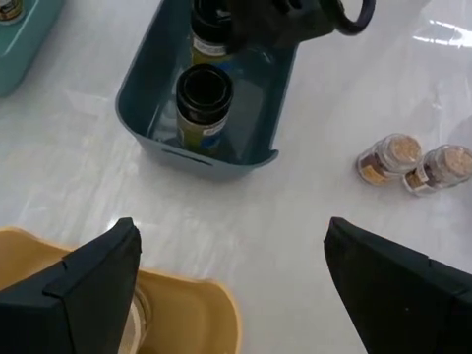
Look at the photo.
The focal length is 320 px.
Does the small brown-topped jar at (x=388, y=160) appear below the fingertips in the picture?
No.
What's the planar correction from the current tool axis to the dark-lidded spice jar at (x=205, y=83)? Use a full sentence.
To center the dark-lidded spice jar at (x=205, y=83) on the tool axis, the gripper moves 0.9 cm to the left and 4.2 cm up.
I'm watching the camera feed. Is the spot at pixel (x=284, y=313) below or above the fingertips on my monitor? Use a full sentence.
In the photo, the spot at pixel (x=284, y=313) is below the fingertips.
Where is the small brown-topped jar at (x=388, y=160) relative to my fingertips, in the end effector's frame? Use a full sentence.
The TCP reaches the small brown-topped jar at (x=388, y=160) after a tool-frame translation of 17.2 cm to the right, 3.3 cm down and 20.2 cm forward.
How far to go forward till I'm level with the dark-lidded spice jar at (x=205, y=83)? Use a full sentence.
For the fingertips to be even with the dark-lidded spice jar at (x=205, y=83), the arm must advance 16.0 cm.
